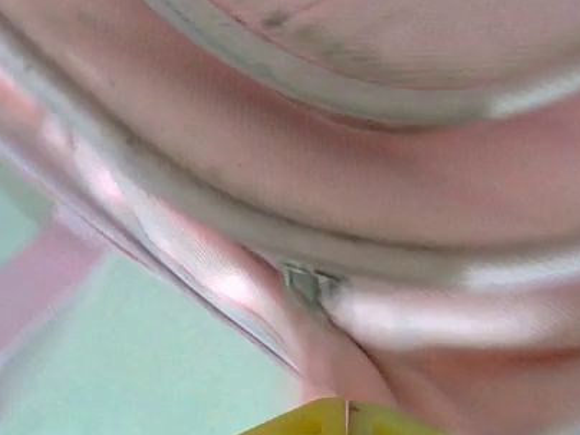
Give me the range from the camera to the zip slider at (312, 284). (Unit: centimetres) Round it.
15 centimetres, roughly.
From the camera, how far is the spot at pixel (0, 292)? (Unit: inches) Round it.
About 8 inches from the camera.
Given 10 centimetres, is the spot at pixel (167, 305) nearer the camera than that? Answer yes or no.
No.
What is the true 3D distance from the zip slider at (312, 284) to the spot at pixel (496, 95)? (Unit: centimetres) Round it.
Just about 7 centimetres.
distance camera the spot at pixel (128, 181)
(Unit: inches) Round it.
6 inches, roughly.
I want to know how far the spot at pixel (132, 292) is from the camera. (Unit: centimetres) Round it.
Roughly 20 centimetres from the viewpoint.
